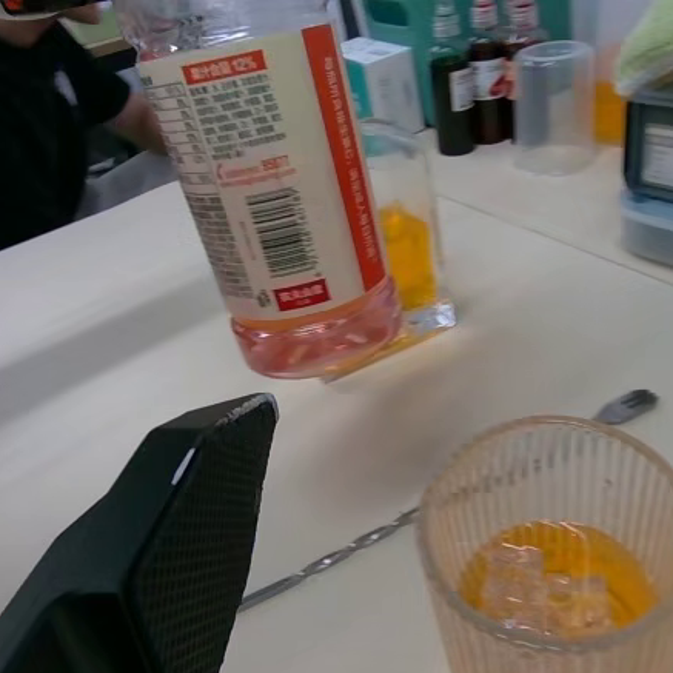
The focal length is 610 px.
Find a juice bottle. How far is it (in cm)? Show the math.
Location: (274, 184)
Endpoints: (187, 200), (359, 141)
Size in the image = √((359 − 187)² + (200 − 141)²) = 182 px
Actual size ≈ 6.2 cm
Distance = focal length × actual size / size in the image = 610 × 6.2 / 182 = 20.8 cm
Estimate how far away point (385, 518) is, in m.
0.266
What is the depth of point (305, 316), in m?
0.226
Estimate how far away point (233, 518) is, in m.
0.079
